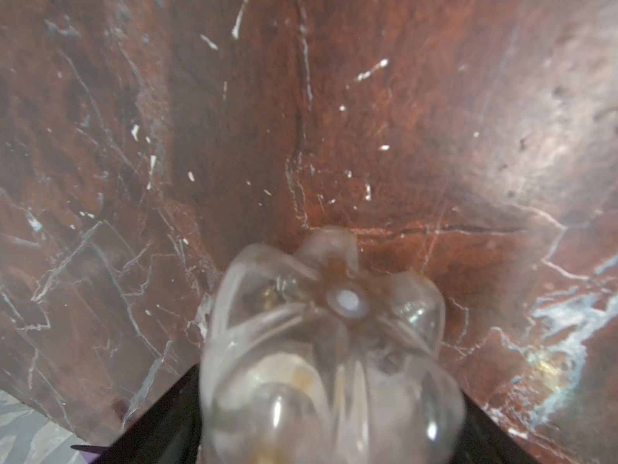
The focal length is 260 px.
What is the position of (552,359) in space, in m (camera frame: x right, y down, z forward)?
(0.081, 0.039, 0.084)

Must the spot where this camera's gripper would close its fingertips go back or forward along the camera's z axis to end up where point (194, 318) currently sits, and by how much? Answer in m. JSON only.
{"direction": "forward", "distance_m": 0.048}

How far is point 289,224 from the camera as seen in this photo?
95 mm

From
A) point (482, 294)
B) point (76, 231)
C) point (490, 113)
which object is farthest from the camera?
point (76, 231)

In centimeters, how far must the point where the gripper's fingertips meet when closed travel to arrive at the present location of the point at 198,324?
7.9

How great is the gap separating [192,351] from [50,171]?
0.370 feet

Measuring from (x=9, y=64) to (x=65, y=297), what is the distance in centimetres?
13.9

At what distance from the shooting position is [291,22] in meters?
0.067

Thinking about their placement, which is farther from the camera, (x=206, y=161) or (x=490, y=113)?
(x=206, y=161)

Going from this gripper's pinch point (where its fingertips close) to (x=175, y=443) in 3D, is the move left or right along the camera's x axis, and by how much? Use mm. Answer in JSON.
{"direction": "left", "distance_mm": 39}

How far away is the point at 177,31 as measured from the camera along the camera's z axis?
0.077 m

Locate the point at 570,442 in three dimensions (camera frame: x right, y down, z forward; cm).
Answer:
(10.0, 7.5, 9.7)

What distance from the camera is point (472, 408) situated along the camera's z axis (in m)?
0.069

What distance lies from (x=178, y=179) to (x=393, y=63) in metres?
0.084

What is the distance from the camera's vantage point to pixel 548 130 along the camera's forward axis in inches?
2.33

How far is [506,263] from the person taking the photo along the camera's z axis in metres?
0.076

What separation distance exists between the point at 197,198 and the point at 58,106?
0.066m

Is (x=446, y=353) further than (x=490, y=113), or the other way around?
(x=446, y=353)

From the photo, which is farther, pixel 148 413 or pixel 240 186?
pixel 240 186

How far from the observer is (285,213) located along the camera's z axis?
3.67 inches

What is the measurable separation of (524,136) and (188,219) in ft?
0.376

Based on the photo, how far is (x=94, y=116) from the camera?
10.2 centimetres

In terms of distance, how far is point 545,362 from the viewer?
0.086 m

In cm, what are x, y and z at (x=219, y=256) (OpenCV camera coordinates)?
(-3.9, 1.0, 11.4)

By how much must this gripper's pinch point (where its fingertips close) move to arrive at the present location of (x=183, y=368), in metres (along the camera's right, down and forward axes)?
(-0.084, 0.033, 0.079)

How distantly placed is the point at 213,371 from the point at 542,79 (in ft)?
0.322

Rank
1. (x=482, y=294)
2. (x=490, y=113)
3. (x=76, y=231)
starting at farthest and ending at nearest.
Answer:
(x=76, y=231)
(x=482, y=294)
(x=490, y=113)
